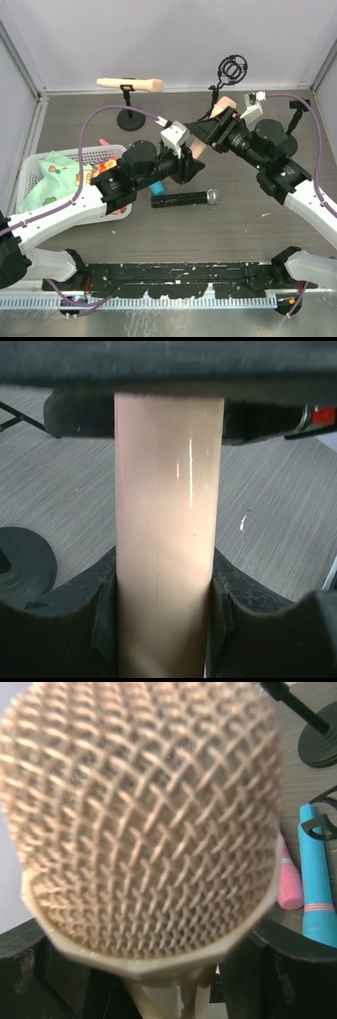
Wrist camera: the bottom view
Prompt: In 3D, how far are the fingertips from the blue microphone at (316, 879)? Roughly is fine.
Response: 0.33 m

